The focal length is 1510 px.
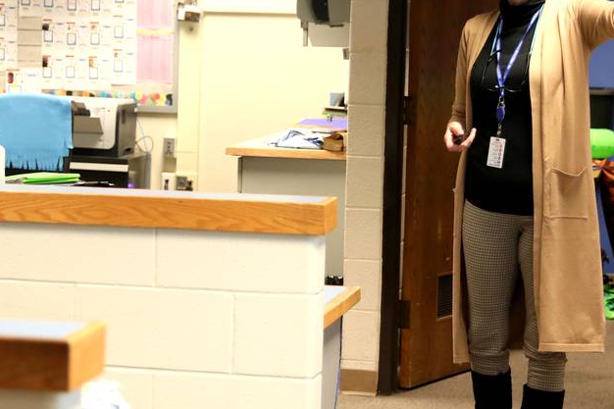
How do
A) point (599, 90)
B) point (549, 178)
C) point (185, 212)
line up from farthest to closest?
point (599, 90) → point (549, 178) → point (185, 212)

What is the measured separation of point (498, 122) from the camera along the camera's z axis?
4113 millimetres

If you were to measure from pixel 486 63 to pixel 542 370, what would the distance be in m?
0.84

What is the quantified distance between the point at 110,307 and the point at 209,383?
0.26 m

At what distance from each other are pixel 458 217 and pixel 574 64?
1.76 feet

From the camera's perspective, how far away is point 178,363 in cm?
313

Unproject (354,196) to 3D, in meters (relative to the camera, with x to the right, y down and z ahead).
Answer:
(0.18, -0.03, 5.71)

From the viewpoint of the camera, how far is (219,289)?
3.09 meters

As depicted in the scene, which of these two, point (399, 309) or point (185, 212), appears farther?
point (399, 309)

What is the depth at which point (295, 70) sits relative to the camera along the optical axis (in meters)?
9.00

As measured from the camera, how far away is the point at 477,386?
428 centimetres

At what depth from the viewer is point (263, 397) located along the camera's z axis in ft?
10.3

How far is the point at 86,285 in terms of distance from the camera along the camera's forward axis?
3098 mm

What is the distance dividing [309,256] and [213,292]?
0.21 metres

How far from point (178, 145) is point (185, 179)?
214 millimetres

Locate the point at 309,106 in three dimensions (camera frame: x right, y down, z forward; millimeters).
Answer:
(14, -587, 9055)

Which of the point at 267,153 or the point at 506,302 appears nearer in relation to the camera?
the point at 506,302

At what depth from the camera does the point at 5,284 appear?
310cm

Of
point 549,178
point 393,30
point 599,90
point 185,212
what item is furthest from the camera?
point 599,90

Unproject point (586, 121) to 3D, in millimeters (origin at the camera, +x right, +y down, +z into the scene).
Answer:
(740, -222, 4077)

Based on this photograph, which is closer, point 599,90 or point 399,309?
point 399,309

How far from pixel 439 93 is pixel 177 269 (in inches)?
116

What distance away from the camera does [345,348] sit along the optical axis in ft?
19.0
